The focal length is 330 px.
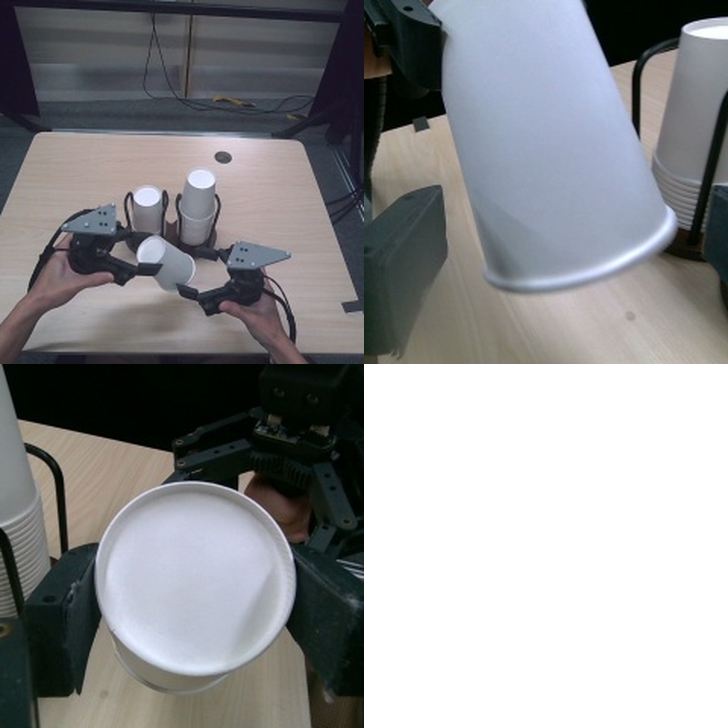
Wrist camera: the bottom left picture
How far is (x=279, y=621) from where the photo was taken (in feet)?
0.28

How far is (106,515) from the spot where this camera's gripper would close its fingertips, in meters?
0.29

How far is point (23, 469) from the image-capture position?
19.0 centimetres

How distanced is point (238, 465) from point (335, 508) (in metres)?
0.07

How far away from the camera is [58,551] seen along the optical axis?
0.33 m

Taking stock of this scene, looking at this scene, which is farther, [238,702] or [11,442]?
[238,702]

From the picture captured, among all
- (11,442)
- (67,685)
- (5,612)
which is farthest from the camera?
(5,612)

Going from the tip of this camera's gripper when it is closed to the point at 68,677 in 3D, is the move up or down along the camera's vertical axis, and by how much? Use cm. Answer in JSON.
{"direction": "down", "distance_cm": 2.1}

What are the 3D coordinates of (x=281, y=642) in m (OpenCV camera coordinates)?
(0.087, 0.085, 0.295)

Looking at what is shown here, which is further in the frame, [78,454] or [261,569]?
[78,454]

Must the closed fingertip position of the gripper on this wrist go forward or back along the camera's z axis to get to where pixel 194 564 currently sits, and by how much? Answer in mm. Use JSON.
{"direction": "back", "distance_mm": 26}

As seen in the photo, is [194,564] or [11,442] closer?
[194,564]

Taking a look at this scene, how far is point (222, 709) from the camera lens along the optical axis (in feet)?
0.79

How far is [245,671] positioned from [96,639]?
0.402 feet

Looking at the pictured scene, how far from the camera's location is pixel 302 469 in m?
0.20

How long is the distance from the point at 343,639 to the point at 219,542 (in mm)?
37

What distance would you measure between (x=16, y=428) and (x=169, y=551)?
0.473 ft

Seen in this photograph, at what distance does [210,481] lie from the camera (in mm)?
210

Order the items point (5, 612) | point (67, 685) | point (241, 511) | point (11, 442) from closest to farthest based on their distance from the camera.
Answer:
1. point (67, 685)
2. point (241, 511)
3. point (11, 442)
4. point (5, 612)

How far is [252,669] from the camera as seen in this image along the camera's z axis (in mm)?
269

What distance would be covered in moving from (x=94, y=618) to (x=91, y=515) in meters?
0.31

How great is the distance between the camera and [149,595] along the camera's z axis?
86 mm

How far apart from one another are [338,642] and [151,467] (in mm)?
439

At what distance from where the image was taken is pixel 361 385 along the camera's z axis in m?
0.18

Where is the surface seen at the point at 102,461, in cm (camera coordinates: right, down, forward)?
(-11.7, -12.4, 47.7)

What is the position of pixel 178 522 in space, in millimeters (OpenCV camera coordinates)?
(-1, -6, 90)

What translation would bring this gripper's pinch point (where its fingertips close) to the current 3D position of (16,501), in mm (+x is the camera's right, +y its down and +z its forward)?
(-100, -34, 74)
